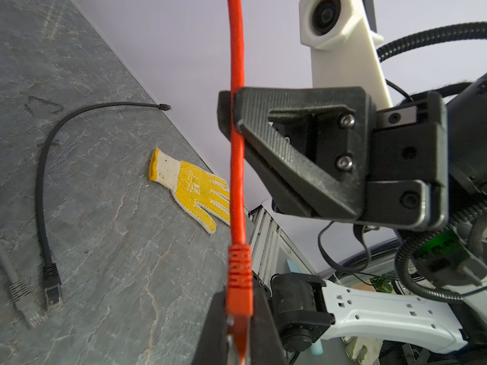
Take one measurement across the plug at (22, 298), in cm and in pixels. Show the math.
True size ~ 4.3 cm
Edges: (13, 283), (39, 324)
Size in pixels = sqrt((39 - 13)**2 + (324 - 283)**2) = 49 px
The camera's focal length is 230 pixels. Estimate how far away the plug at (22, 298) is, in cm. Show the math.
Depth = focal length * true size / size in pixels = 230 * 4.3 / 49 = 20.2 cm
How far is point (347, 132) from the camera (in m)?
0.113
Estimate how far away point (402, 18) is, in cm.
42.5
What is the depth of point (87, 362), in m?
0.223
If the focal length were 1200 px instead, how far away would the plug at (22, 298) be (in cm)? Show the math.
Depth = focal length * true size / size in pixels = 1200 * 4.3 / 49 = 105.3 cm
